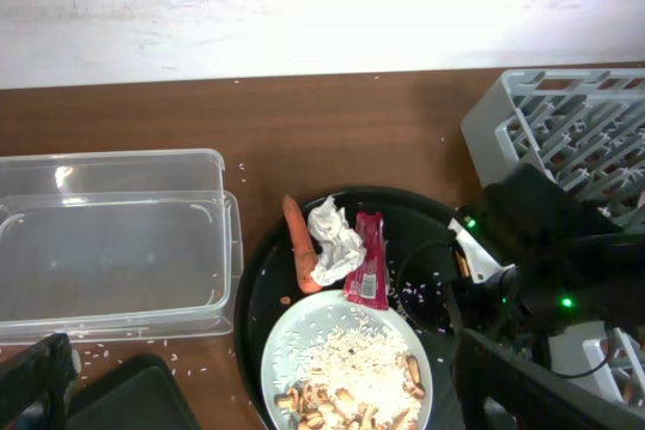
**how much do we translate the arm in the plane at right angles to the fingers to target the plate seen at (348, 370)
Measure in centimetres. Count right and down as positive.**
[+9.1, +27.3]

**Along the tool's pointing axis, how far past the tip is the wrapper in centimetres?**
33.8

**My fingers vs the carrot: how far apart, left to right in centimetres? Use signs: + is right.**
+4.0

**How big is the gap between the gripper tips and the tissue in centimetres?**
40.4

**How far is it, along the gripper's heading, from the fingertips to the plate in centimetres?**
24.2

**how much left or right till im lined up with the wrapper
Measure in centimetres. Positive means right.**
+12.6

